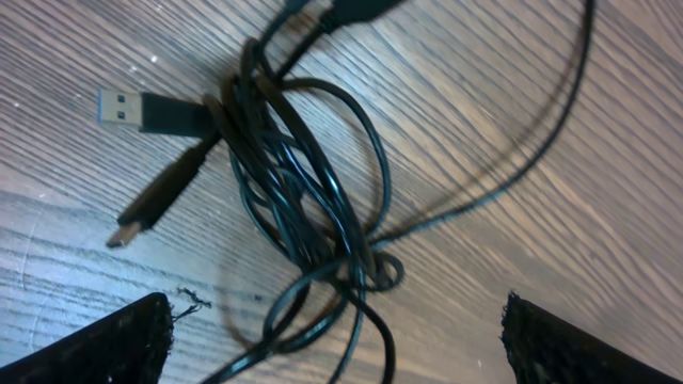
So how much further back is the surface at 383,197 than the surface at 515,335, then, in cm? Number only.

11.3

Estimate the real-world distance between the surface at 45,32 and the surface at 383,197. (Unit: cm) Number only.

17.9

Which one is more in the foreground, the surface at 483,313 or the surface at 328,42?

surface at 328,42

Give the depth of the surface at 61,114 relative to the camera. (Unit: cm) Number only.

15.9

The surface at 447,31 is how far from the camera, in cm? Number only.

19.7

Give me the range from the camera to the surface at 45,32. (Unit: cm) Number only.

15.1

